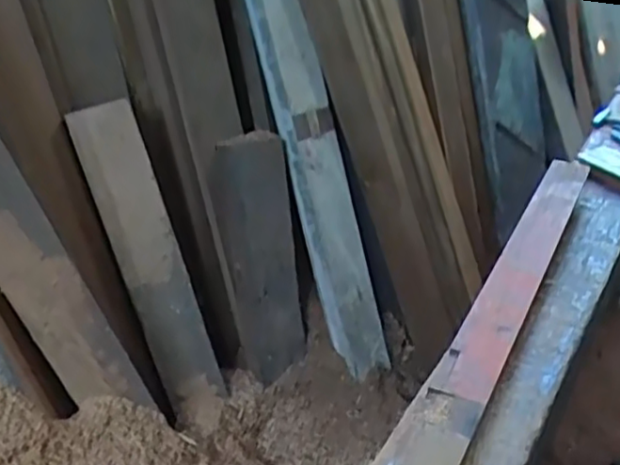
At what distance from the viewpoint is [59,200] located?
121.9 cm

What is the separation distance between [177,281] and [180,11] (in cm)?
49.8

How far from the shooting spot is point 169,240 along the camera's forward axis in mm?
1296

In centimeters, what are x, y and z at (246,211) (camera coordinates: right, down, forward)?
(-12.8, -4.3, 136.4)

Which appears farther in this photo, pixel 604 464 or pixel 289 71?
pixel 604 464

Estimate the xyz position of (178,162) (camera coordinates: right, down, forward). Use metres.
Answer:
(-0.256, -0.137, 1.328)

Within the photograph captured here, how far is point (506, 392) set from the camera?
95.8cm

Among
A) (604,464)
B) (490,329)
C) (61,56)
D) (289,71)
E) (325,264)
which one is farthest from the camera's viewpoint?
(604,464)

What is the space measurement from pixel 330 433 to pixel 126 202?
2.151 ft

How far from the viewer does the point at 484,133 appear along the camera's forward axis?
5.539ft

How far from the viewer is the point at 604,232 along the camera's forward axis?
4.601 ft

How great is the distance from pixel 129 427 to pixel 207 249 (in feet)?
1.220

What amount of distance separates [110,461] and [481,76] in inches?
41.74

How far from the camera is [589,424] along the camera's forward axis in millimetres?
1719

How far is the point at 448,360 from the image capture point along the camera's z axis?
97.4 cm

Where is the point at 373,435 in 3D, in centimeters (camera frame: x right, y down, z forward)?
(13.4, 43.2, 143.6)

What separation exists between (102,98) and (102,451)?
61.6 centimetres

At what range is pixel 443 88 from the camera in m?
1.489

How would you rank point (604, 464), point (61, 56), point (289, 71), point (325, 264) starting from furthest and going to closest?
1. point (604, 464)
2. point (325, 264)
3. point (289, 71)
4. point (61, 56)

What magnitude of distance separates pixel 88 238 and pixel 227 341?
1.205 ft

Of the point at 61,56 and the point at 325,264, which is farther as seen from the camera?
the point at 325,264

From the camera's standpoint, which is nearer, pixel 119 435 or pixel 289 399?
pixel 119 435

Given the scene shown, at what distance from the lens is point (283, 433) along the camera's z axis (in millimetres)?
1437
